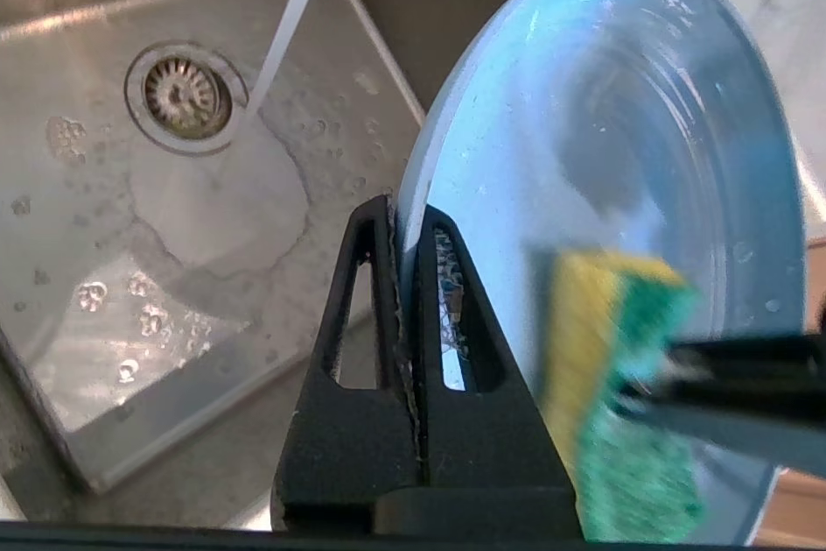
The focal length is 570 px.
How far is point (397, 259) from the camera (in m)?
0.11
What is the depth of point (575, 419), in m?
0.18
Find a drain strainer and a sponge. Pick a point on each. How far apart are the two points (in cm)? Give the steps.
Drain strainer: at (184, 88), depth ≈ 52.4 cm
Sponge: at (623, 300), depth ≈ 18.1 cm
Offset in the image plane ≈ 28.2 cm
Depth offset = 52.4 - 18.1 = 34.3 cm
Total distance = sqrt(offset in the image plane^2 + depth offset^2) = sqrt(28.2^2 + 34.3^2) = 44.4 cm
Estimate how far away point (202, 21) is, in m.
0.55
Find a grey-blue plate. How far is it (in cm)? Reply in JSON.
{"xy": [604, 140], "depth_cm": 18.4}
